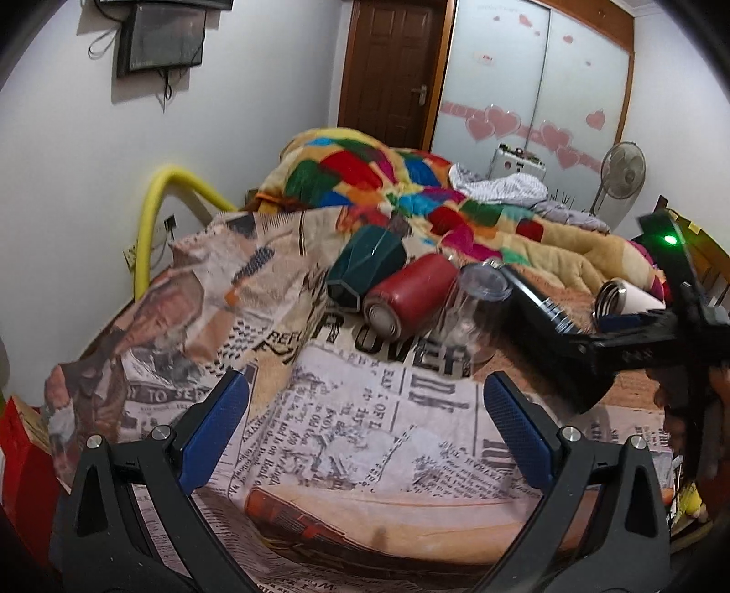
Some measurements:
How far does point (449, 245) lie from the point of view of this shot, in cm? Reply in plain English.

The camera sees point (449, 245) at a depth of 58.7 cm.

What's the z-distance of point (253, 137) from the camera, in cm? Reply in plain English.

Point (253, 137) sits 144.6 cm from the camera.

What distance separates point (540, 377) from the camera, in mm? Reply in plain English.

The z-distance from the camera to point (540, 377) is 259 mm.

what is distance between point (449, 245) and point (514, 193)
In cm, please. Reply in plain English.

The real-world distance between point (449, 245) and point (514, 193) is approximately 52.1 cm.

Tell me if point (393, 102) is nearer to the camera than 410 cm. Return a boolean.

true

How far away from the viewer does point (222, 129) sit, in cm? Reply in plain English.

The camera is separated from point (222, 129) by 114.9 cm.

